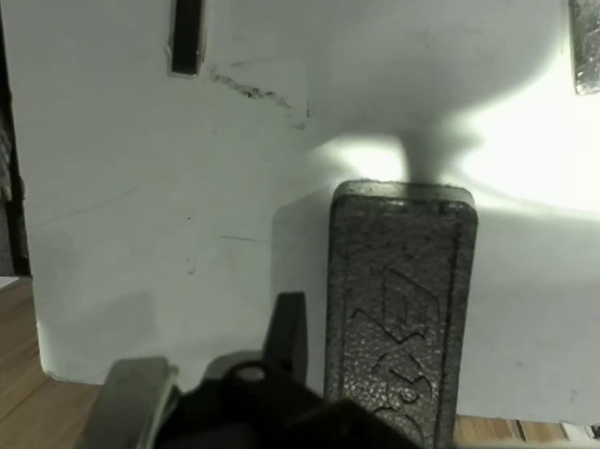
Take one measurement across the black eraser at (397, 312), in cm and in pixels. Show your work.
Physical size ≈ 4.9 cm
Edges: (327, 304), (465, 320)
Size in pixels = √((465 − 327)² + (320 − 304)²) = 139 px
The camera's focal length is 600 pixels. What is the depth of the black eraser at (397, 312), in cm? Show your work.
Depth = focal length × physical size ÷ size in pixels = 600 × 4.9 ÷ 139 = 21.2 cm
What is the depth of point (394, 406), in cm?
22.2
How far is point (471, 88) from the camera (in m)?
0.212
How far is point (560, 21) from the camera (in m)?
0.204
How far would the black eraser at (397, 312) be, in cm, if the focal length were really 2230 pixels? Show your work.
Depth = focal length × physical size ÷ size in pixels = 2230 × 4.9 ÷ 139 = 78.6 cm
